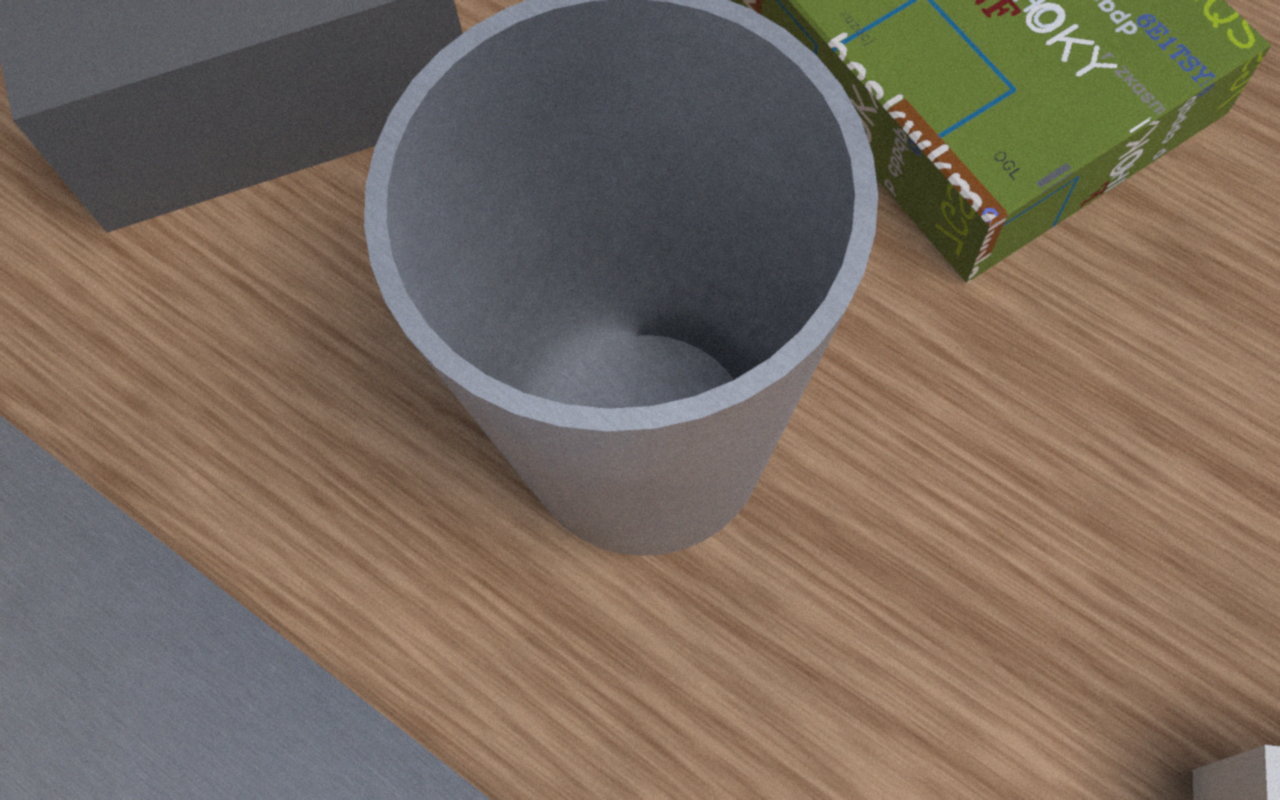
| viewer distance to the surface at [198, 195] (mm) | 290 |
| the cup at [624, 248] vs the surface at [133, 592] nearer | cup at [624, 248] |
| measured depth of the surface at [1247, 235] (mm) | 280 |
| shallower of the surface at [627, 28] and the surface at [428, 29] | surface at [627, 28] |
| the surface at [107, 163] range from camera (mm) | 271 |
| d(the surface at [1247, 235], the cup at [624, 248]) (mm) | 134 |
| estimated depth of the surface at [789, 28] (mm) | 284 |
